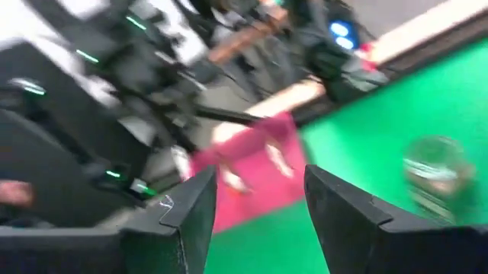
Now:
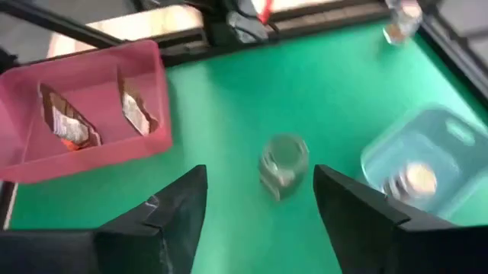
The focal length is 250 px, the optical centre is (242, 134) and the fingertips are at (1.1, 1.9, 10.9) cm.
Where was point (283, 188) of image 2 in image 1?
[446, 194]
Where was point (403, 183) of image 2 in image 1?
out of view
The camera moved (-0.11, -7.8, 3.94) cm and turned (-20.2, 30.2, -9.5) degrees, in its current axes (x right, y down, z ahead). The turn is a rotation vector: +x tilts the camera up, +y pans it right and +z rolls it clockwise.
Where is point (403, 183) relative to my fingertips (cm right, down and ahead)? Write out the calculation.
Same point in image 1: out of view, so can't triangulate
Depth by eye ≈ 28.0 cm
Right of the camera ≈ 18.4 cm
Down from the camera ≈ 5.5 cm
Offset = (right, down, depth) − fingertips = (18.4, 5.5, 28.0) − (1.1, 1.9, 10.9) = (17.3, 3.6, 17.1) cm
If I closed now, would that point be between the fingertips? no
